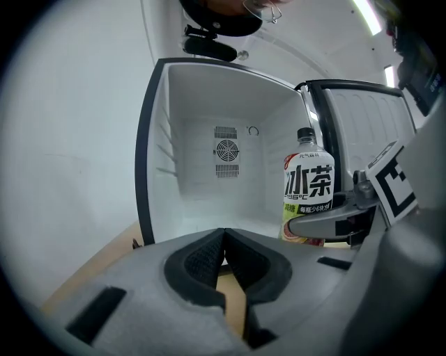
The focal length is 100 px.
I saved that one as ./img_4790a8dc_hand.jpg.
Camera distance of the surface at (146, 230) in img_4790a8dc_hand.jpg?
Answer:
13.9 cm.
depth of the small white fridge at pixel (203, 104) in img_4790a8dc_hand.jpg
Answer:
29.7 cm.
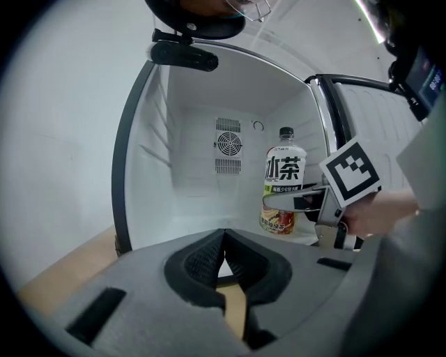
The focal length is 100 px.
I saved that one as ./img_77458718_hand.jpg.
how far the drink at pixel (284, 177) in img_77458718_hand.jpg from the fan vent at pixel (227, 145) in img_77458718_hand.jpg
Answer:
22.9 cm.
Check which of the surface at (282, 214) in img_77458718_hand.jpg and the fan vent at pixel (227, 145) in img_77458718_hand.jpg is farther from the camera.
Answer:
The fan vent at pixel (227, 145) in img_77458718_hand.jpg.
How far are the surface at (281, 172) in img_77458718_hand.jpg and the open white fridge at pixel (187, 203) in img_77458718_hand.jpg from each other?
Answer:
27.4 cm.
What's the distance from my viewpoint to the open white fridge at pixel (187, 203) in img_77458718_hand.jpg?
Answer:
31.6 cm.
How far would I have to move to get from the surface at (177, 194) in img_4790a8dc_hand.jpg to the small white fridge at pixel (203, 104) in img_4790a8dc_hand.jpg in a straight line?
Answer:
29.8 cm.
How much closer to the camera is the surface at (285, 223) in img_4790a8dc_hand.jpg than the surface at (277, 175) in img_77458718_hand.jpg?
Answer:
4.4 cm.
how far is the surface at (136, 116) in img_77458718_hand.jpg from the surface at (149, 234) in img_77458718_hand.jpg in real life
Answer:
17.3 cm.
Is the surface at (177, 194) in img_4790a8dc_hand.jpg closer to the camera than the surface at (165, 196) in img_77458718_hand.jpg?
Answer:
No.
